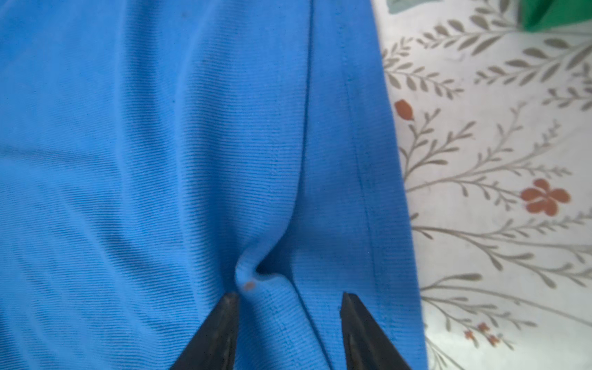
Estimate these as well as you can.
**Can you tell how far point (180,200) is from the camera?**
around 117 millimeters

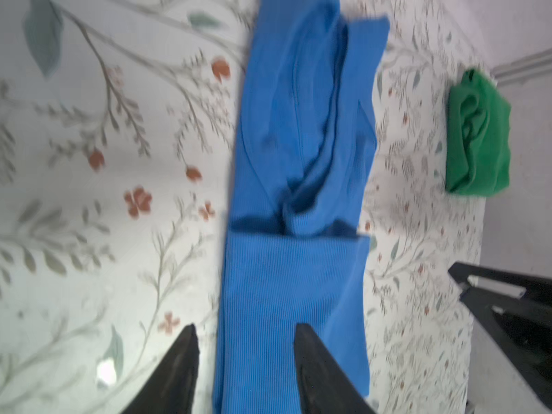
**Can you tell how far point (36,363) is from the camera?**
around 107 millimeters

